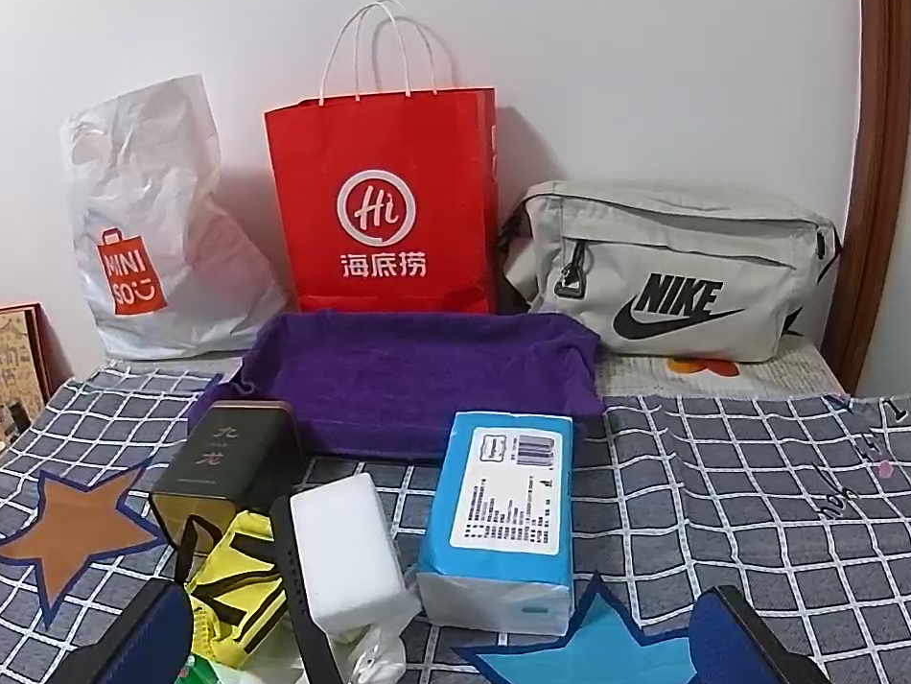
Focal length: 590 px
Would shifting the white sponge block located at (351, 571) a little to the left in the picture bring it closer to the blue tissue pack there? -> no
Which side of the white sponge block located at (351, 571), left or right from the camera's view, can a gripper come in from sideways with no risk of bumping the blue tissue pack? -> left
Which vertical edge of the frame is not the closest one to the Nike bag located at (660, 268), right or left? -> left
